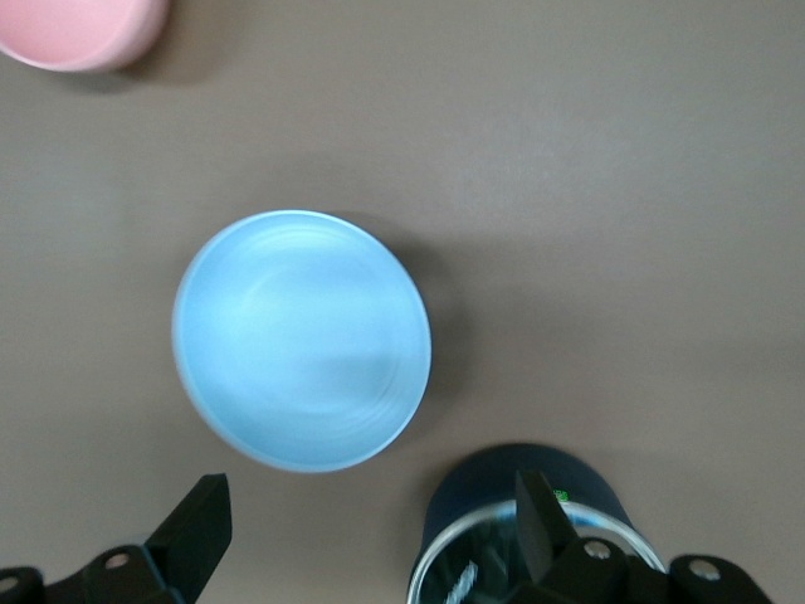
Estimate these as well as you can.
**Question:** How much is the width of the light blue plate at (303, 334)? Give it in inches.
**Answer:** 7.9

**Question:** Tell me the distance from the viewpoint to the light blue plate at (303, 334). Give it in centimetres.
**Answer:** 38.3

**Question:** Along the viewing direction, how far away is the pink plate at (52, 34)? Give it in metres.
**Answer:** 0.352

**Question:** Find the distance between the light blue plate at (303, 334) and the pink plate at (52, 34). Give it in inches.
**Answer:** 11.2

